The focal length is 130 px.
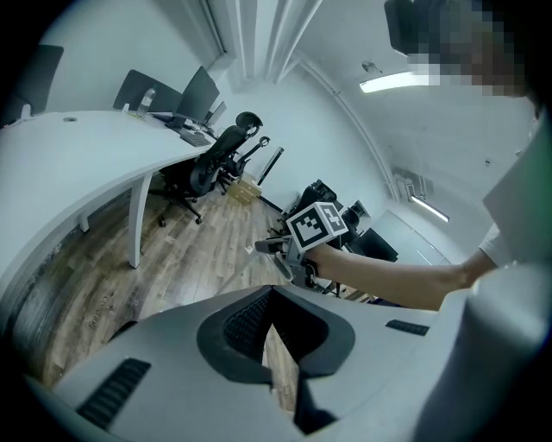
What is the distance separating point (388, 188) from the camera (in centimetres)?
338.9

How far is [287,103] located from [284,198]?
212.9cm

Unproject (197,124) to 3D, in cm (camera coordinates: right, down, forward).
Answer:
(-96.9, -120.9, 127.6)

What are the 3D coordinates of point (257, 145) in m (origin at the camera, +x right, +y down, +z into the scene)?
(-0.255, -1.154, 1.825)

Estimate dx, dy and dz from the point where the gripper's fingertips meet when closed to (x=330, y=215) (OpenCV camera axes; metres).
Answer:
(0.089, -0.062, 0.103)

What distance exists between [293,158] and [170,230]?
2621 millimetres

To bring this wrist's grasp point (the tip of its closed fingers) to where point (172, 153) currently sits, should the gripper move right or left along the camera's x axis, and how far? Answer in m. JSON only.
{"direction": "left", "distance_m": 0.468}

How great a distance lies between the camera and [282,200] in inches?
127.37

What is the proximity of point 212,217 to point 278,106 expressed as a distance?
2.405m

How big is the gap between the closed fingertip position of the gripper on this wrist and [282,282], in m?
1.536

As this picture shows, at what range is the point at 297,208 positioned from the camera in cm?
186.6

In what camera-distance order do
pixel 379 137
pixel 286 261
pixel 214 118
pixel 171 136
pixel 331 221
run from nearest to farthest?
pixel 331 221, pixel 286 261, pixel 171 136, pixel 214 118, pixel 379 137

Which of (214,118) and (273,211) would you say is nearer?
(214,118)

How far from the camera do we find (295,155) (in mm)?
2659

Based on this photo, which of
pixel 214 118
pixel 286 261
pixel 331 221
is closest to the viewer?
pixel 331 221

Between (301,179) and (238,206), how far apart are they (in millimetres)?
1664

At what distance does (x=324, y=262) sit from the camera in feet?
0.740

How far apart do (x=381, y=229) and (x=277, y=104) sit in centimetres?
448.9

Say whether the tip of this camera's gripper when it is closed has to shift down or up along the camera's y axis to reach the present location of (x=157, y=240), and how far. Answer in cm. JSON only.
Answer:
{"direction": "down", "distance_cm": 10.7}

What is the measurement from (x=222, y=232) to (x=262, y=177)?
4.782 feet

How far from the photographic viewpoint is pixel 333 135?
2459 millimetres

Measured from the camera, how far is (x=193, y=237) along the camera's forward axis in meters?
1.124

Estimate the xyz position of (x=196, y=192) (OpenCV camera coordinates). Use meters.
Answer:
(-0.652, -0.239, 0.983)

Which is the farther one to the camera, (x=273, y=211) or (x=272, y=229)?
(x=273, y=211)

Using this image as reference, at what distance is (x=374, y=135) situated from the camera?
8.321 feet

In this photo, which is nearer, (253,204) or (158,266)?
(158,266)

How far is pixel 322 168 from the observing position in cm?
287.7
